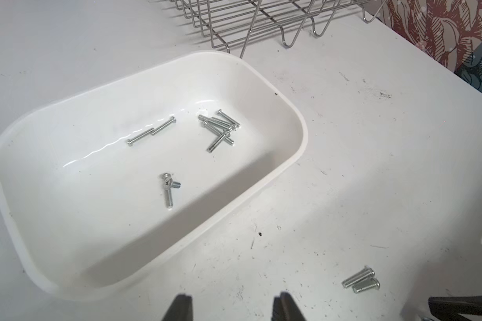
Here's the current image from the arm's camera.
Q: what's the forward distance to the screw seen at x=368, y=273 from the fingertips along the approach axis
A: About 11.3 centimeters, forward only.
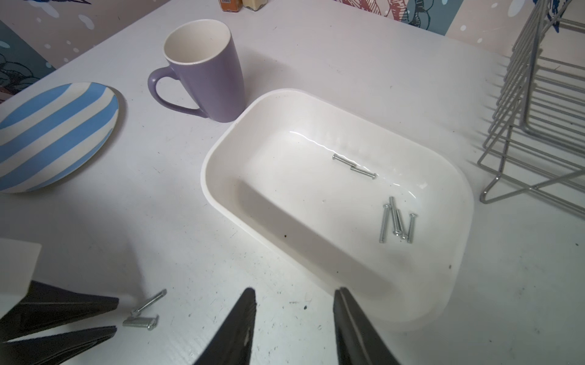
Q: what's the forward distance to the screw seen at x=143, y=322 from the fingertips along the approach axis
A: About 6.3 centimeters, forward only.
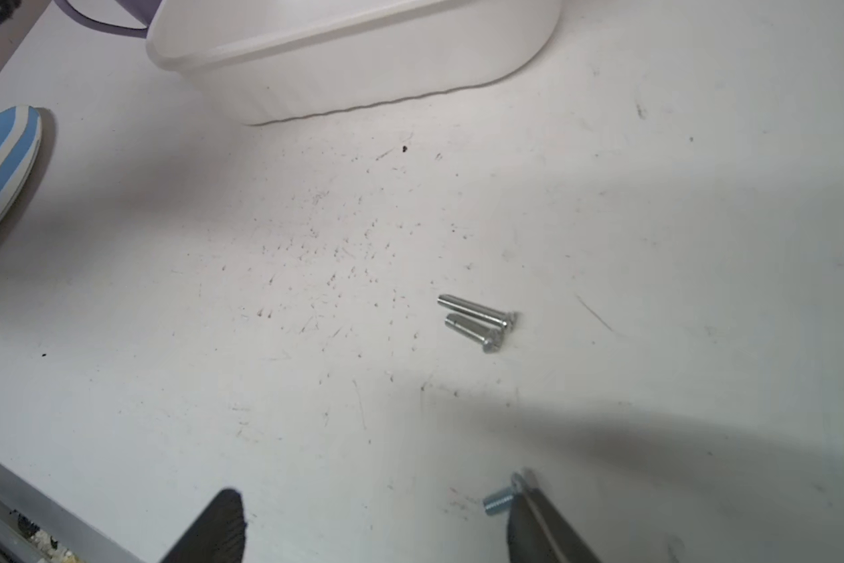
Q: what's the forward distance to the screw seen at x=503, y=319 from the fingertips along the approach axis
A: About 8.7 centimeters, forward only.
